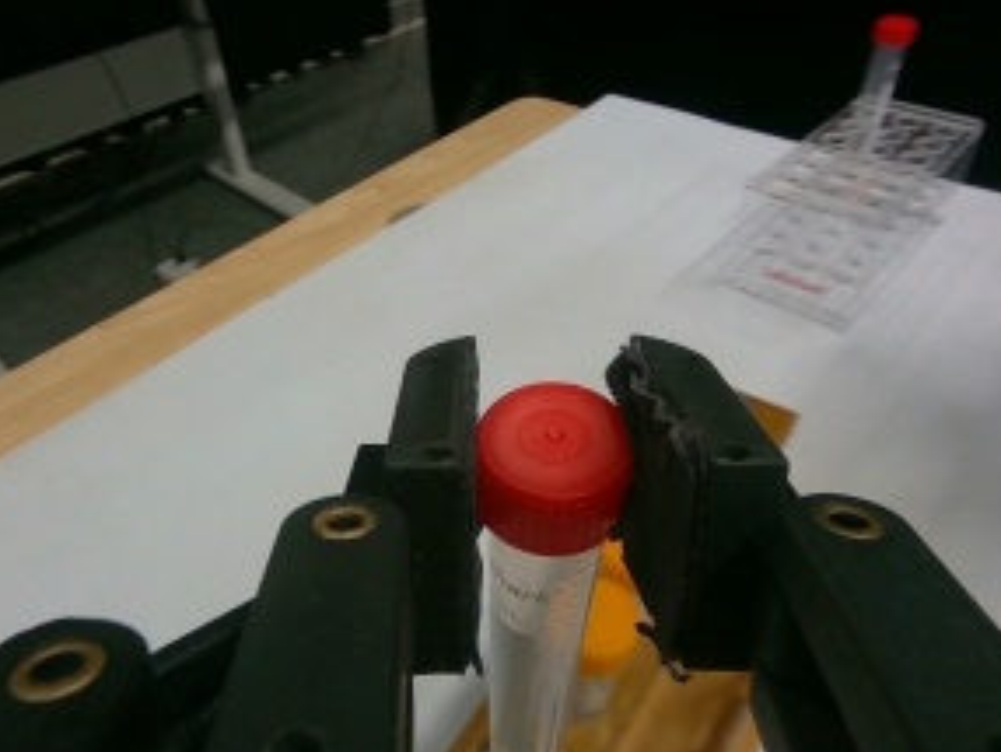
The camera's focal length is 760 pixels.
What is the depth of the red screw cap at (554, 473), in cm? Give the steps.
Real span: about 2.1 cm
Edge pixels: (554, 382), (554, 554)
Span in the image = 554 - 382 = 172 px
Depth = focal length * real span / span in the image = 760 * 2.1 / 172 = 9.3 cm
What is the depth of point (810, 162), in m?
0.454
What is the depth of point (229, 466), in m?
0.386
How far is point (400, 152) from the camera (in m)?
2.007
